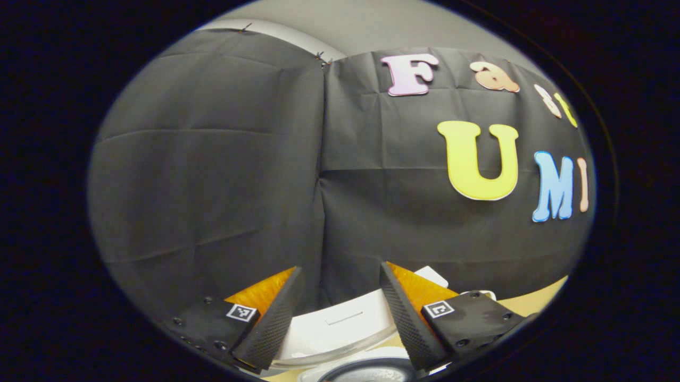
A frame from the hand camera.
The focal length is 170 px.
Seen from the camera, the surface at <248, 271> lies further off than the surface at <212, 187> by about 0.066 m.
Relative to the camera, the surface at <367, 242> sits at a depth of 0.696 m.
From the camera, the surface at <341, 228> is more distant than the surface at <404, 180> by 0.133 m.
